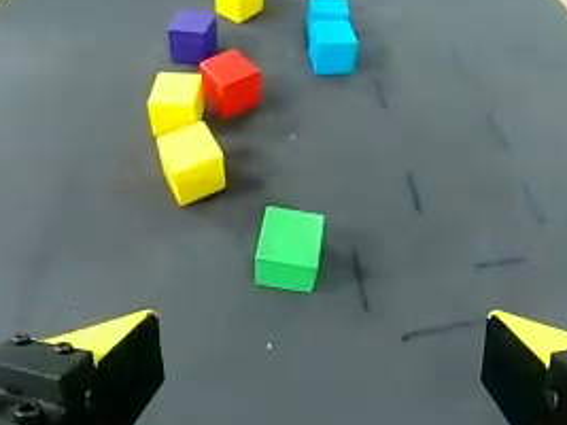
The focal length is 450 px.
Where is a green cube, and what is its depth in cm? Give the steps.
Pixel: (289, 234)
Edges: (282, 287), (296, 210)
Size in the image = √((296 - 282)² + (287 - 210)²) = 78 px
True size ≈ 3.9 cm
Depth = focal length × true size / size in the image = 450 × 3.9 / 78 = 22.5 cm
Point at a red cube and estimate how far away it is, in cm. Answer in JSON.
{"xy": [232, 81], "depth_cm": 27.7}
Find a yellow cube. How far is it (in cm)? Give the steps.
Pixel: (190, 154)
Edges: (180, 130), (207, 197)
Size in the image = √((207 - 180)² + (197 - 130)²) = 72 px
True size ≈ 4.1 cm
Depth = focal length × true size / size in the image = 450 × 4.1 / 72 = 25.6 cm
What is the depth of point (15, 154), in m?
0.251
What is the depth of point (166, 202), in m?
0.247
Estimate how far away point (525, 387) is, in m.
0.080
